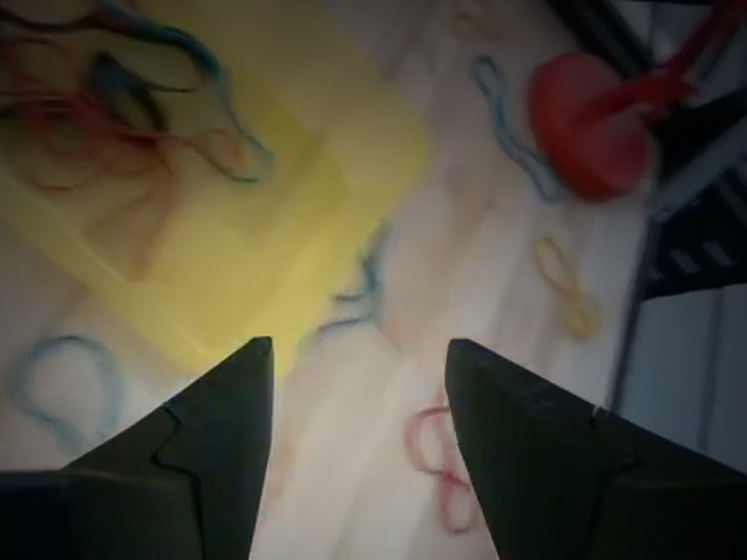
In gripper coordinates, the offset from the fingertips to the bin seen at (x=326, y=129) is 2 millimeters left, 19 millimeters up and 271 millimeters forward.
